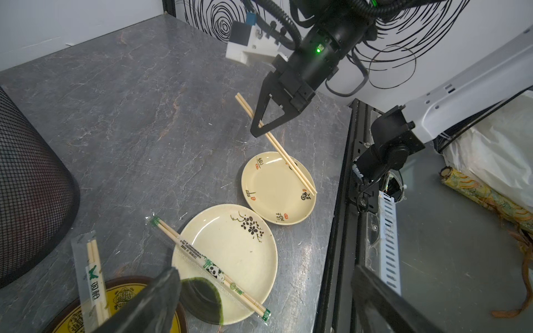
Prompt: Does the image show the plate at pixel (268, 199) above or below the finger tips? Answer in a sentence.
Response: In the image, the plate at pixel (268, 199) is above the finger tips.

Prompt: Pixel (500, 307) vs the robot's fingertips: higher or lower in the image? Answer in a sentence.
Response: Pixel (500, 307) is lower in the image.

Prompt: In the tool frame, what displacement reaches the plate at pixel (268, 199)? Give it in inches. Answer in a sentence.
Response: Move 0.3 inches right, 4.8 inches down and 9.0 inches forward.

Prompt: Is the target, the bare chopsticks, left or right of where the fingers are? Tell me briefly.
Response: Going by the photo, right.

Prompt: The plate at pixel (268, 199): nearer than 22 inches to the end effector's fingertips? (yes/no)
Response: yes

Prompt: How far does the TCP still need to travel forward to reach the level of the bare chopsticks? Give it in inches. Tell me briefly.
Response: Roughly 9.7 inches ahead of the tips.

